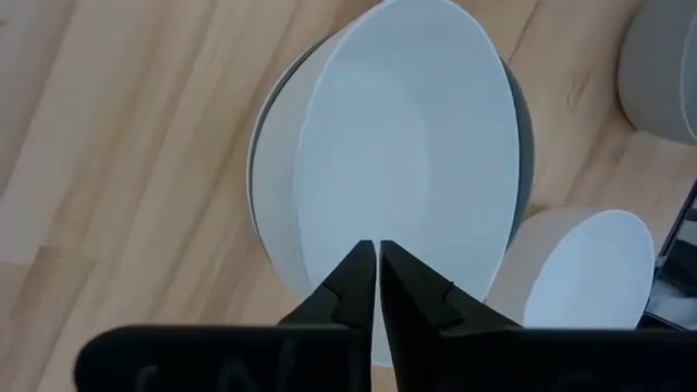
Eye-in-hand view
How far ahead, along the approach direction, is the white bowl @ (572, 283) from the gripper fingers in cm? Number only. 21.2
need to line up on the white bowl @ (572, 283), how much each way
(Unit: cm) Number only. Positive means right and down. [21.6, 14.8]
